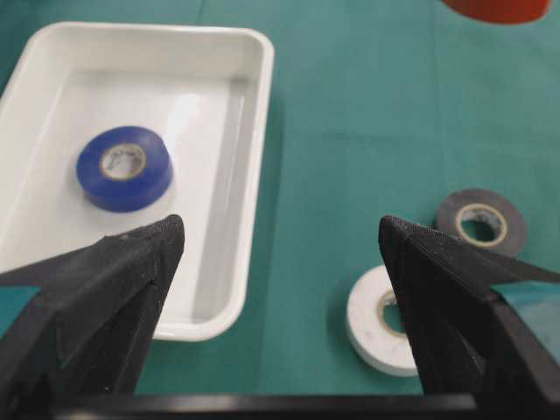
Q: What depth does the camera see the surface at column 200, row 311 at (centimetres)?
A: 41.0 cm
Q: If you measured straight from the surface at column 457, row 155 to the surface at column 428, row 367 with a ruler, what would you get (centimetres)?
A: 38.3 cm
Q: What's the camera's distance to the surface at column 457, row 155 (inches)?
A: 19.0 in
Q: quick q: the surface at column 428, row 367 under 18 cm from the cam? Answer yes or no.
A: yes
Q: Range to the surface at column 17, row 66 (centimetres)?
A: 50.2 cm
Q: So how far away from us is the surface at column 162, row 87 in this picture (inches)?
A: 20.9 in
